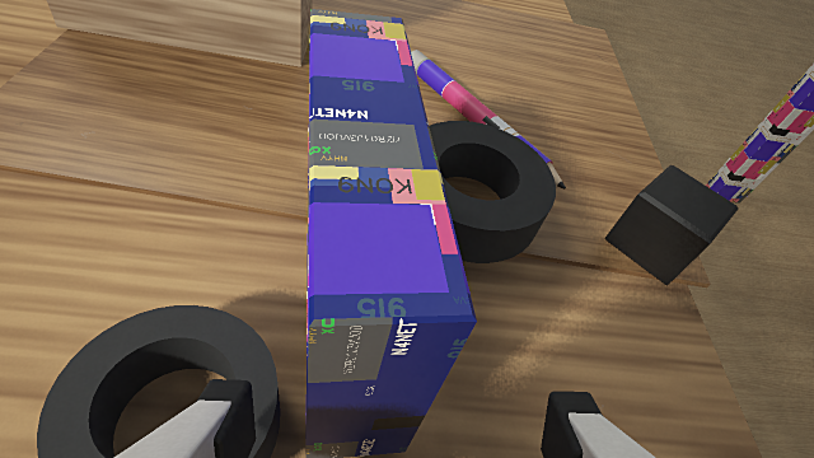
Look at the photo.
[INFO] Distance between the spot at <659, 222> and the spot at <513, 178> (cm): 5.5 cm
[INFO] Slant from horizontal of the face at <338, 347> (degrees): 90 deg
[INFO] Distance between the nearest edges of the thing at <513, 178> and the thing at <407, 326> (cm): 0.8 cm
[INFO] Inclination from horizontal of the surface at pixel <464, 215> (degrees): 0 deg
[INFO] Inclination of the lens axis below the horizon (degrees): 48 deg
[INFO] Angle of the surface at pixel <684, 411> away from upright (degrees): 90 deg
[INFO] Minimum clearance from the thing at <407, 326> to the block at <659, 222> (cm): 9.3 cm
